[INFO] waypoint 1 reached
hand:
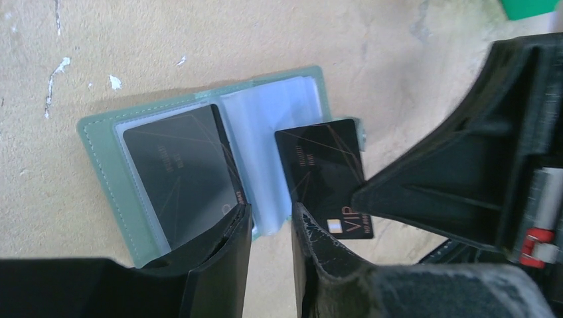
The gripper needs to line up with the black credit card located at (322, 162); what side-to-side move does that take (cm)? right: 3.1
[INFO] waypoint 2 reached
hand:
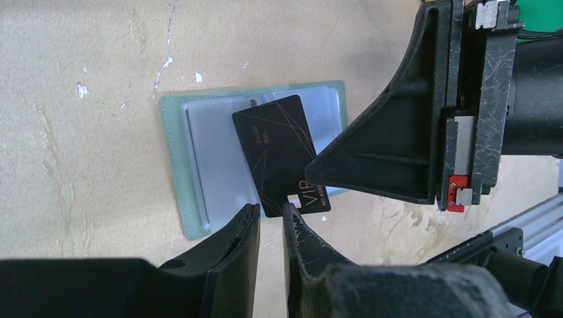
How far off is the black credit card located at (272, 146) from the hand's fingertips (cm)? 6.4
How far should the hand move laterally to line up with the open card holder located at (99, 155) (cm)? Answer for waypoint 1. left: 8.6
